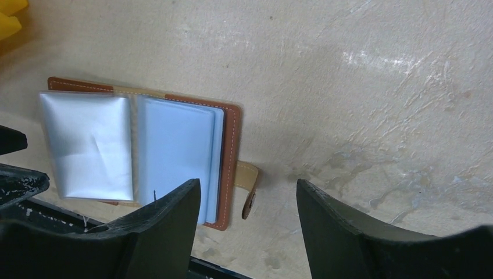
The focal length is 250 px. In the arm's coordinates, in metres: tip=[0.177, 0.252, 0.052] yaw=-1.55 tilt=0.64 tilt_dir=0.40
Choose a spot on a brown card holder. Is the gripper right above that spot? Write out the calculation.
Brown card holder: pixel (238, 171)
Spot straight below the gripper: (263, 166)
Gap right in the picture ≈ -0.020 m
Gap up in the picture ≈ -0.006 m
Picture right, in the arm's axes = (cos(yaw), sin(yaw)) = (cos(-1.55), sin(-1.55)) = (0.021, -1.000)
Picture up, in the arm's axes = (-sin(yaw), cos(yaw)) = (1.000, 0.021)
Move = gap right · picture right + gap up · picture up = -0.020 · (0.021, -1.000) + (-0.006) · (1.000, 0.021) = (-0.006, 0.020) m
New position = tip + move = (0.177, 0.252) + (-0.006, 0.020) = (0.171, 0.272) m
Distance to move = √((-0.006)² + 0.020²) = 0.021 m
Lined up (within 0.02 m)? 0.021 ≥ 0.02, so no
